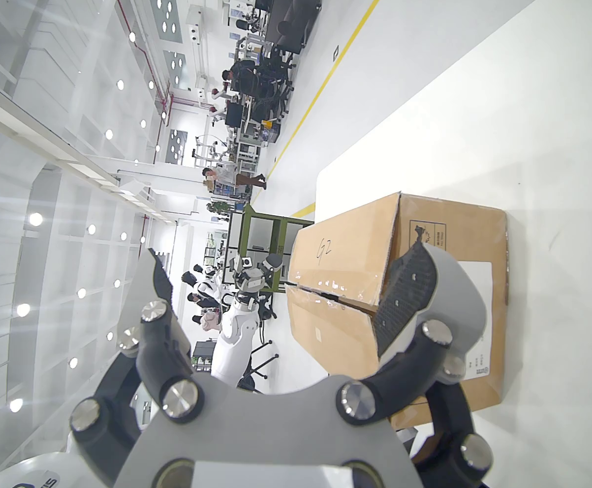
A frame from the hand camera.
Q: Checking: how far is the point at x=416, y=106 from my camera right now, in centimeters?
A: 46.0 centimeters.
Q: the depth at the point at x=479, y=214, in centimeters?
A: 27.9 centimeters.
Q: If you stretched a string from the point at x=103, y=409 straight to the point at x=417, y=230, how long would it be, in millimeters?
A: 272 millimeters.
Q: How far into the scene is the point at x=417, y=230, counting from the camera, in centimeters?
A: 25.3 centimeters.
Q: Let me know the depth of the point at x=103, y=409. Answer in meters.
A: 0.059 meters.
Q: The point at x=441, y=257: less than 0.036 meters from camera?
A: No.
